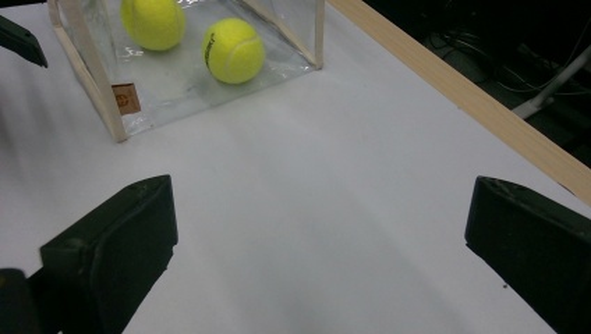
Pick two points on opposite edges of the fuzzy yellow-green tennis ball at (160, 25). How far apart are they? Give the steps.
Physical size ≈ 6.3 cm
Edge pixels: (123, 25), (184, 25)
Apparent size = 184 − 123 = 61 px
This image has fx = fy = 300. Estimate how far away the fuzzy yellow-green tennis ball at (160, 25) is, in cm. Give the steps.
Depth = focal length × physical size / apparent size = 300 × 6.3 / 61 = 31.0 cm
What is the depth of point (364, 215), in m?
0.274
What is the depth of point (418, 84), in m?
0.393
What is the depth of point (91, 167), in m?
0.266
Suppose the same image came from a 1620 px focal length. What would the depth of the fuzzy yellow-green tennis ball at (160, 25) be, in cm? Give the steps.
Depth = focal length × physical size / apparent size = 1620 × 6.3 / 61 = 167.3 cm
